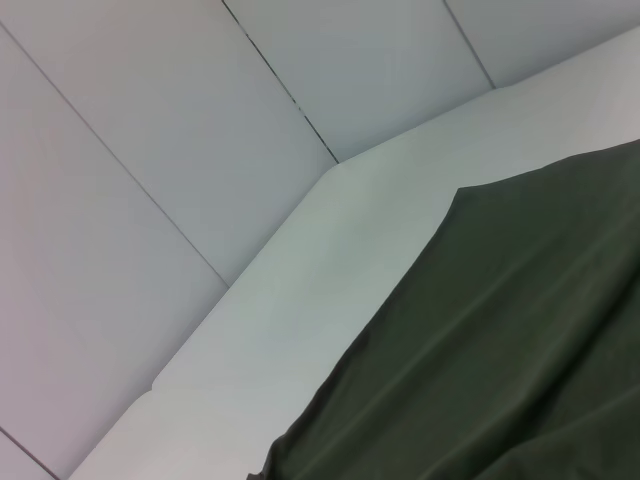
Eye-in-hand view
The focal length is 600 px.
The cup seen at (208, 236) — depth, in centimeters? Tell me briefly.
No cup in view, so I can't say.
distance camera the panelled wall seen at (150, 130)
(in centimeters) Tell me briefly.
Its depth is about 100.2 centimeters.
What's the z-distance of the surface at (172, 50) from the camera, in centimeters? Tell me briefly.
That's 104.0 centimeters.
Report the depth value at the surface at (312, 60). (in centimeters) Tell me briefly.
110.6 centimeters, roughly.
